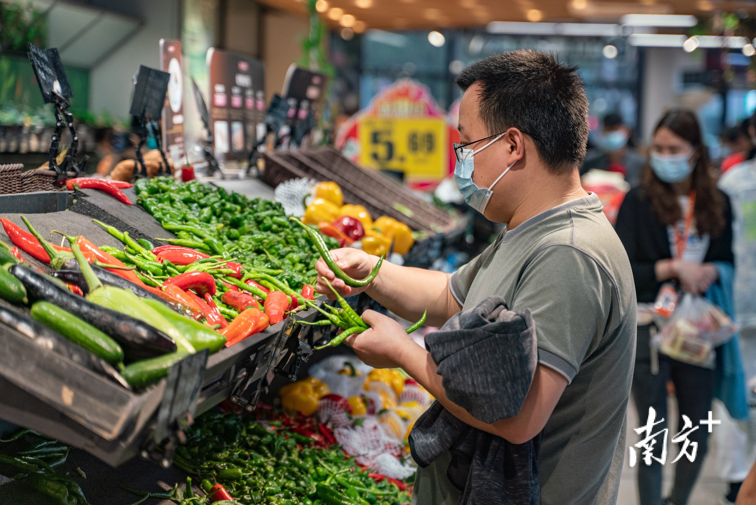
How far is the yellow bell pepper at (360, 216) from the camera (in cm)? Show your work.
Edges: (339, 207), (372, 227)
Real size: about 21.6 cm
Size in pixels = sqrt((372 - 339)^2 + (227 - 207)^2) = 39 px
Focal length: about 620 px
Depth = focal length * real size / size in pixels = 620 * 21.6 / 39 = 343.4 cm
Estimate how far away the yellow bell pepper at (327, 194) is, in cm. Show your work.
Edges: (314, 186), (342, 196)
Real size: about 17.3 cm
Size in pixels = sqrt((342 - 314)^2 + (196 - 186)^2) = 30 px
Depth = focal length * real size / size in pixels = 620 * 17.3 / 30 = 357.5 cm
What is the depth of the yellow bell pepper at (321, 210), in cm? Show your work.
Edges: (305, 211), (339, 211)
Real size: about 18.2 cm
Size in pixels = 339 - 305 = 34 px
Depth = focal length * real size / size in pixels = 620 * 18.2 / 34 = 331.9 cm
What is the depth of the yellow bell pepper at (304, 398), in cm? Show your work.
Edges: (279, 392), (329, 392)
Real size: about 24.7 cm
Size in pixels = 329 - 279 = 50 px
Depth = focal length * real size / size in pixels = 620 * 24.7 / 50 = 306.3 cm
